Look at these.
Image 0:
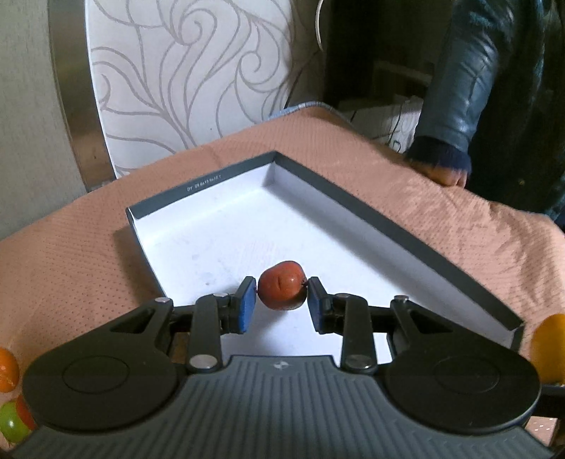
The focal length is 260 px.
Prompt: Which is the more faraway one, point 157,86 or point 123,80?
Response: Point 157,86.

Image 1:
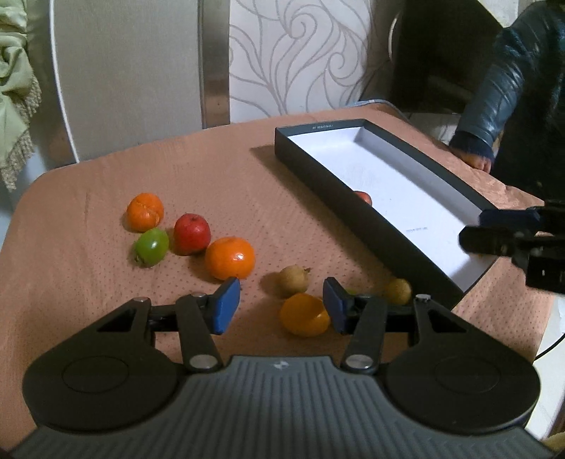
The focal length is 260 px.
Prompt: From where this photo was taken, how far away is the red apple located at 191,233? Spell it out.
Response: Twenty-one centimetres.

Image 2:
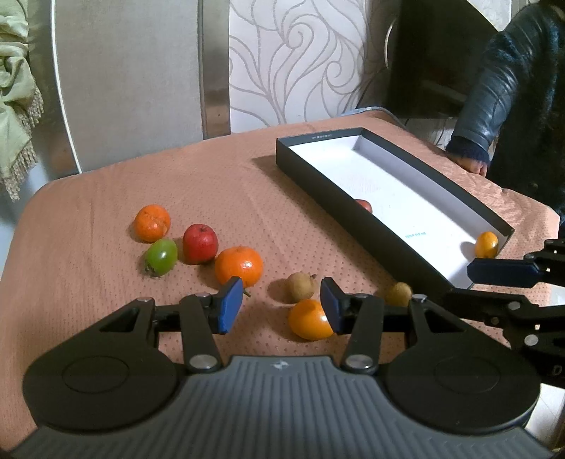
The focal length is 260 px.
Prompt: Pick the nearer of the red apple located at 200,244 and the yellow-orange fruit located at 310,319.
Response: The yellow-orange fruit.

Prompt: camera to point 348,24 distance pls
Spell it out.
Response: Fifty-five centimetres.

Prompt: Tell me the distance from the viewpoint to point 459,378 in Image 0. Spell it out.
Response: Four centimetres.

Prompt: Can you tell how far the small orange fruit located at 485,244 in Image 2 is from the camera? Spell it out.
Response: Twenty-four centimetres.

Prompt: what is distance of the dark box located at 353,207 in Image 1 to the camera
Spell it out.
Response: Twenty-five centimetres.

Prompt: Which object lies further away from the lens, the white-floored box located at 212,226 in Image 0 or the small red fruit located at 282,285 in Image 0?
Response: The white-floored box.

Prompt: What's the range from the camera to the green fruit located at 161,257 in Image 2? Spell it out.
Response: Twenty-one centimetres.

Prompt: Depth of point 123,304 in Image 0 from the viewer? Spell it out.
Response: Eighteen centimetres.

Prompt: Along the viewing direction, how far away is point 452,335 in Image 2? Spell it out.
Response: Six centimetres.

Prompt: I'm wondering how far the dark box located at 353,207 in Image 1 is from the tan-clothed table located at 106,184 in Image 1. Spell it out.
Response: Thirty-two centimetres.

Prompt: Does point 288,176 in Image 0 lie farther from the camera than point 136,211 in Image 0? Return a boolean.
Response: True

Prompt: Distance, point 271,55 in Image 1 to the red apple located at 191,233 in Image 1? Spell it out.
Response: Fifty-one centimetres.

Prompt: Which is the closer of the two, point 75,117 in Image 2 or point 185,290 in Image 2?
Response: Point 185,290 in Image 2.

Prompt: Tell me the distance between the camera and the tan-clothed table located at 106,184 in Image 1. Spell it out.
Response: Thirty centimetres.

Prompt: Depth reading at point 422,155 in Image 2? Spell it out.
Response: Forty-seven centimetres.

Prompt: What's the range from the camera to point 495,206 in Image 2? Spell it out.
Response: Thirty-five centimetres.

